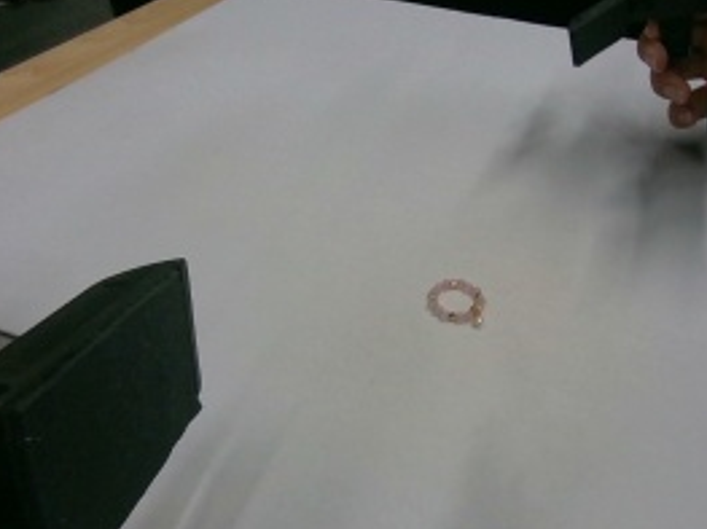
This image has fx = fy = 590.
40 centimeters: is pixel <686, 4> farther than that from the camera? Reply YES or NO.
NO
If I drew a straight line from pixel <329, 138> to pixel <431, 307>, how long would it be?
16.2 centimeters
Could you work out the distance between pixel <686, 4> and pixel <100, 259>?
33.4 centimeters
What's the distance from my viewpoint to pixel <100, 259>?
31.0 centimeters
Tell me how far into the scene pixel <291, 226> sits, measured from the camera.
32.3 centimeters
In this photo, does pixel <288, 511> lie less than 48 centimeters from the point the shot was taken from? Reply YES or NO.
YES
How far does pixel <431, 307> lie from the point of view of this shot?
27.5 centimeters
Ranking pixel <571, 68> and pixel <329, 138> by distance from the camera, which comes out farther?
pixel <571, 68>
